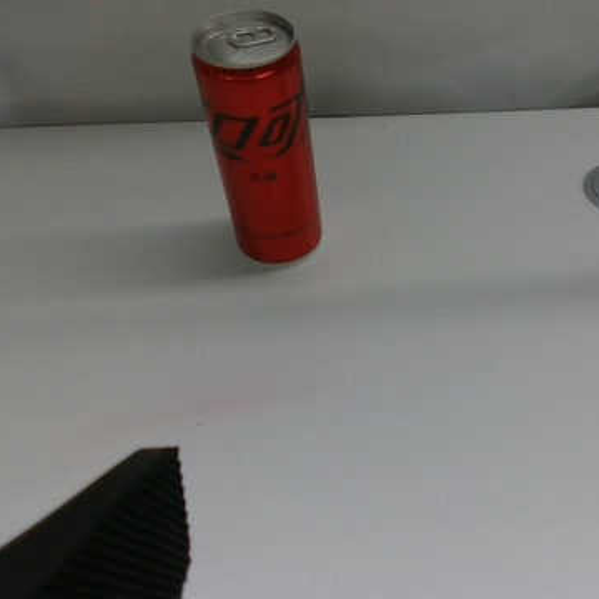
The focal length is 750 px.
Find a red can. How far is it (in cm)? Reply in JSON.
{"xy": [247, 47], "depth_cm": 38.9}
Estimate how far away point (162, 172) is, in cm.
56.0
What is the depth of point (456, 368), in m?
0.431
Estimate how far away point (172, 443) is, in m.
0.399
